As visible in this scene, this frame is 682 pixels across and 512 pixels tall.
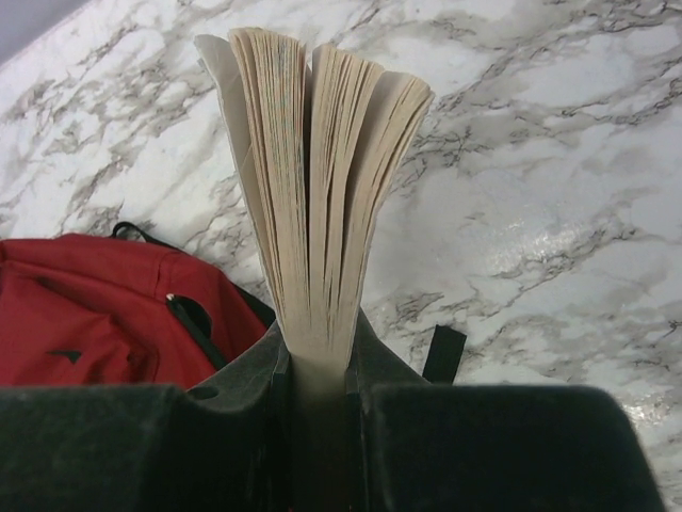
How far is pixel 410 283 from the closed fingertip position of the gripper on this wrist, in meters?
0.200

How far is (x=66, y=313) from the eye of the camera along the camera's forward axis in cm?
36.7

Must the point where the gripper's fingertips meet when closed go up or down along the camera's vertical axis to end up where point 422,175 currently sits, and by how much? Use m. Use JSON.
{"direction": "up", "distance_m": 0.089}

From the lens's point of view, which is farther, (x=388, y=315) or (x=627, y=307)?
(x=388, y=315)

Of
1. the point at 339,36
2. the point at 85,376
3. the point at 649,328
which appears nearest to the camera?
the point at 649,328

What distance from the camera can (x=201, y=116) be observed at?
44.1 centimetres

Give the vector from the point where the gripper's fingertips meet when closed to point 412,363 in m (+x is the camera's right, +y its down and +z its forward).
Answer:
(0.060, 0.063, 0.182)

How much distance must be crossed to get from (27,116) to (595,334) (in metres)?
0.693

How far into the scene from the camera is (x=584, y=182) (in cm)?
30.5

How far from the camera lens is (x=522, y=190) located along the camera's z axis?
1.048 ft

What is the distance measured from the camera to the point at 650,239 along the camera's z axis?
0.938 feet

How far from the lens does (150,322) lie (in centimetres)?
33.7

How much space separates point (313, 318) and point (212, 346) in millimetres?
255

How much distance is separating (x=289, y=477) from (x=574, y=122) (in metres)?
0.327

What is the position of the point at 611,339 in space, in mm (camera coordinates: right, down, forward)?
(185, 56, 286)

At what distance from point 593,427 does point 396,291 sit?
31.3cm

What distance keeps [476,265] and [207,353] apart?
0.715 ft

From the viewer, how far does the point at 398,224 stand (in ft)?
1.150

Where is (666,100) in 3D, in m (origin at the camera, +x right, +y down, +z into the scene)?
(0.229, -0.112, 0.293)

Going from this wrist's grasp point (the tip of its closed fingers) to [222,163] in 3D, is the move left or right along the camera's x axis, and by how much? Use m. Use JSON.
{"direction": "left", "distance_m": 0.118}

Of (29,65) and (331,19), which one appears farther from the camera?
(29,65)

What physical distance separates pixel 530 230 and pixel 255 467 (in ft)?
0.985

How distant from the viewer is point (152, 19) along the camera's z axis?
48.7cm

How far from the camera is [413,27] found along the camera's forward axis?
36.9 centimetres

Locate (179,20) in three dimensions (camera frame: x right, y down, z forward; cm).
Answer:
(-18.9, -27.2, 47.2)

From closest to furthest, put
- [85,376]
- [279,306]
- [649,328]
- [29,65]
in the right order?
[279,306], [649,328], [85,376], [29,65]

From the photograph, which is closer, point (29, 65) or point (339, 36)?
point (339, 36)
